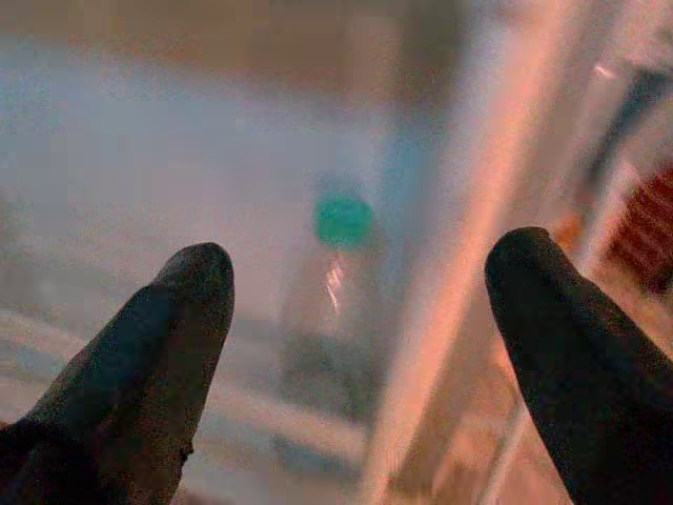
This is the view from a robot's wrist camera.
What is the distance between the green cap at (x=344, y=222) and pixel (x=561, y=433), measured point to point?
6.2 in
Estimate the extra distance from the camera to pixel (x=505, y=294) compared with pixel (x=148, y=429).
1.2 in
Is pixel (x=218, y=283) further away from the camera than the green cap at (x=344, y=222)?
No
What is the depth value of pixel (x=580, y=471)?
2.6 in
